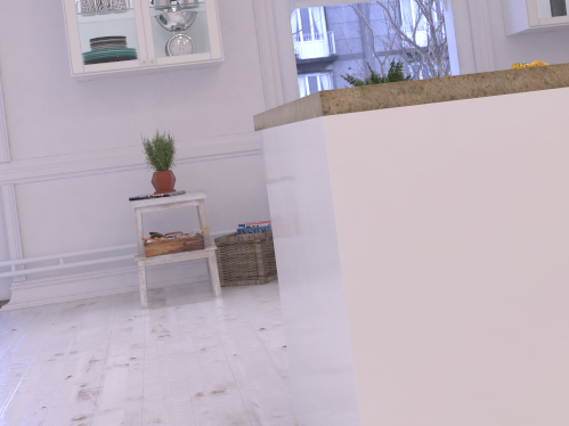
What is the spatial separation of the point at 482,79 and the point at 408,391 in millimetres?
576

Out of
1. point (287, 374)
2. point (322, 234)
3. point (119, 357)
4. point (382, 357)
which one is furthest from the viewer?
point (119, 357)

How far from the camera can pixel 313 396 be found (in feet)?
7.91

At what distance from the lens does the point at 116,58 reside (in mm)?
5516

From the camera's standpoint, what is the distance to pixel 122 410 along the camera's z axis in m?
3.20

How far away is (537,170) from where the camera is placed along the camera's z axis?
1.83 meters

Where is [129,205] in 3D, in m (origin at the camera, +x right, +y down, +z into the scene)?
(-0.89, -0.05, 5.96)

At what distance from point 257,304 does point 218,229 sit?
1.25m

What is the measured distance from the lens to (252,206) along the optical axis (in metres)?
6.06

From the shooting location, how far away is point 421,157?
1798 millimetres

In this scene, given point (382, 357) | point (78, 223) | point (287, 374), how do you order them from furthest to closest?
point (78, 223) → point (287, 374) → point (382, 357)

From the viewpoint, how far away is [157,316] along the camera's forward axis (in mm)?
4920

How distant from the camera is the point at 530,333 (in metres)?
1.84

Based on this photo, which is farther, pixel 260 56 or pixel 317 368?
pixel 260 56

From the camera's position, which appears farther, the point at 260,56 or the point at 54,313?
the point at 260,56

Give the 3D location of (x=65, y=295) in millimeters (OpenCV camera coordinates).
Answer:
(-1234, 461, 5906)

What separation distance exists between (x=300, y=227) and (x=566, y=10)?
4.14 m

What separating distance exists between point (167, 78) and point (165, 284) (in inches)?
47.2

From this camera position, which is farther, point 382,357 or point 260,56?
point 260,56

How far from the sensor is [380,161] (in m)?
1.79

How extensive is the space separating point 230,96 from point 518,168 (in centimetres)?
429

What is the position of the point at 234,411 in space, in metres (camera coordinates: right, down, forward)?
(-0.14, 0.57, 2.99)

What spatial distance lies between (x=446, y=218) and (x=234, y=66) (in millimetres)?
4317
